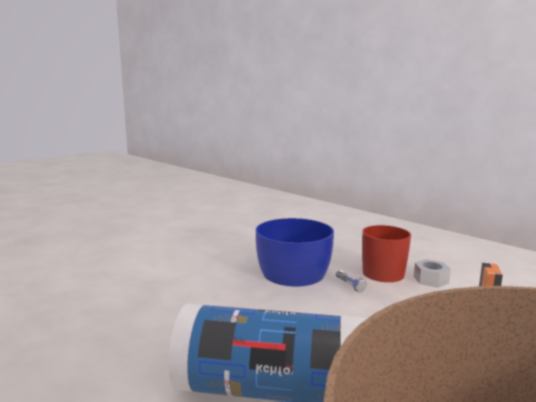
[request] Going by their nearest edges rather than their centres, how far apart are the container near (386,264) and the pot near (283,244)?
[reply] Approx. 3.7 centimetres
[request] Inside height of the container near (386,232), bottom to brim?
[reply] Approx. 5.6 centimetres
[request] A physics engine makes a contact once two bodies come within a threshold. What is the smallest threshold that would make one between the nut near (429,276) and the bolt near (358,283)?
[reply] Approx. 7.3 centimetres
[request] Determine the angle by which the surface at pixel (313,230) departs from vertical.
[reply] Approx. 2 deg
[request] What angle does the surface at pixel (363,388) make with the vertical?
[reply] Approx. 3 deg
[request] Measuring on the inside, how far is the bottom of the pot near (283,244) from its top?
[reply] Approx. 5.4 centimetres
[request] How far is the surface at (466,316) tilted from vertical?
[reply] Approx. 3 deg
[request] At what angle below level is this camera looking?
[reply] Approx. 15 deg
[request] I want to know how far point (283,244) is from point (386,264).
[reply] Approx. 13.6 centimetres
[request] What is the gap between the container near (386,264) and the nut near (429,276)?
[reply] Approx. 0.9 centimetres
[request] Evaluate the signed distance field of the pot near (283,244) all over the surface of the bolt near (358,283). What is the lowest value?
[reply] Approx. 1.1 centimetres
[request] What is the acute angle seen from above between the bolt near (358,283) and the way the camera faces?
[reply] Approx. 32 deg
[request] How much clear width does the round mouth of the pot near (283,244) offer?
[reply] Approx. 9.8 centimetres
